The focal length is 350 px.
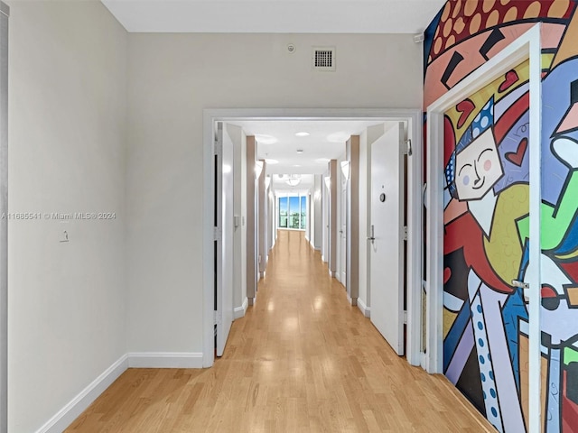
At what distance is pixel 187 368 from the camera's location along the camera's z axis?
279cm

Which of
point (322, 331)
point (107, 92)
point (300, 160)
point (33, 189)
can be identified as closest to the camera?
point (33, 189)

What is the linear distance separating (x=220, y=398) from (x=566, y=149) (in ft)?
7.76

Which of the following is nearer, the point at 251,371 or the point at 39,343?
the point at 39,343

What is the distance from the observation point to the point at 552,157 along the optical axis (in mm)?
1463

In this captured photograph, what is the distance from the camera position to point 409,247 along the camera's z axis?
9.41 feet

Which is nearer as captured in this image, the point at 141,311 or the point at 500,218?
the point at 500,218

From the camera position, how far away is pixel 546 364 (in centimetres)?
150

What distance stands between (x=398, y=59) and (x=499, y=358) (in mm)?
2231

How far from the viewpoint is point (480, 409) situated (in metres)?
2.13

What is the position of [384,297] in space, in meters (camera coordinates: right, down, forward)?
(0.93, 0.79, 3.38)

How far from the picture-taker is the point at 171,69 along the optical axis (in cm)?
279

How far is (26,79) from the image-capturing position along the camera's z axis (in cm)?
173

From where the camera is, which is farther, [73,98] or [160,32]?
[160,32]

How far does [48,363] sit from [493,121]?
283 cm

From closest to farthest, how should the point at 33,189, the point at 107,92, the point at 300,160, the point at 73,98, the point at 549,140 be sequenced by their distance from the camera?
the point at 549,140
the point at 33,189
the point at 73,98
the point at 107,92
the point at 300,160

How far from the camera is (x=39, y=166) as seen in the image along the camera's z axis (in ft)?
5.98

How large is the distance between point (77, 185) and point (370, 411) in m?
2.31

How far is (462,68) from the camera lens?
223 cm

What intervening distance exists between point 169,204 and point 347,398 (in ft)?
6.38

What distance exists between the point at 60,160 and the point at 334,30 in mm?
2148

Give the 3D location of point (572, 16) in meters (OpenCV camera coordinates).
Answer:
(1.12, -0.79, 1.37)

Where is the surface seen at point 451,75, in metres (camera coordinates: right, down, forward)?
(1.11, -0.96, 2.38)
